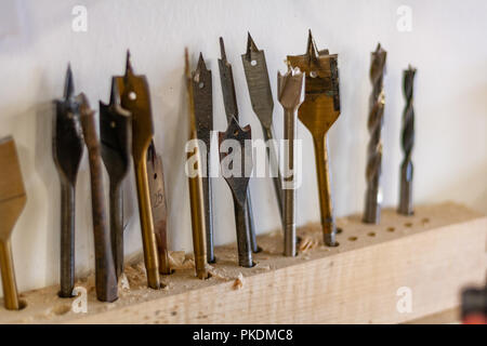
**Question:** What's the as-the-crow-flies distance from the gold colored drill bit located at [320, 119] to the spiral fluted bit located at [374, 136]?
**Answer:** 55 millimeters

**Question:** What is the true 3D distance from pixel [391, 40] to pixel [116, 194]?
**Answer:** 205 millimeters

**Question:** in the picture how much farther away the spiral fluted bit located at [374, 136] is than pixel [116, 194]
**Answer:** 72 millimeters

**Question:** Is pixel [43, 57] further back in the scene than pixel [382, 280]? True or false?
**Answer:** false

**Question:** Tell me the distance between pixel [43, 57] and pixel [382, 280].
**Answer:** 251 millimeters

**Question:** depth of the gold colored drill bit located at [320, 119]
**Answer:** 498 millimeters

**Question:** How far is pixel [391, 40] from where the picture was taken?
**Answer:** 541 millimeters

